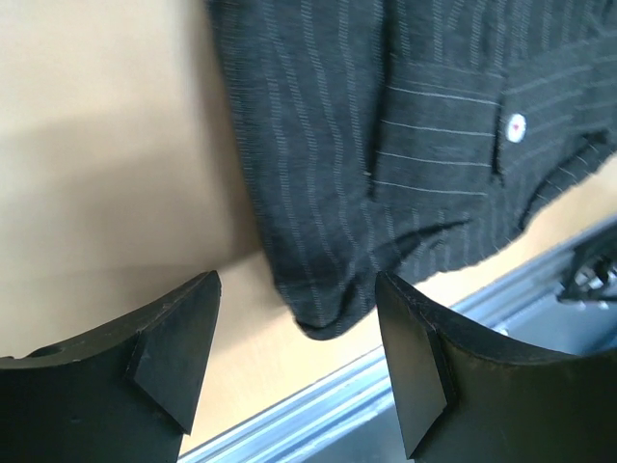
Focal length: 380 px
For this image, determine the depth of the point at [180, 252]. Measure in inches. 5.4
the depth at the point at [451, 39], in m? 0.133
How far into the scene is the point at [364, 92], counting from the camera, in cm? 13.1
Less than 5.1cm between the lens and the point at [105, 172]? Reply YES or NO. NO.
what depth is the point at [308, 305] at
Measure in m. 0.171
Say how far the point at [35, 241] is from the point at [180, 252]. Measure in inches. 1.7
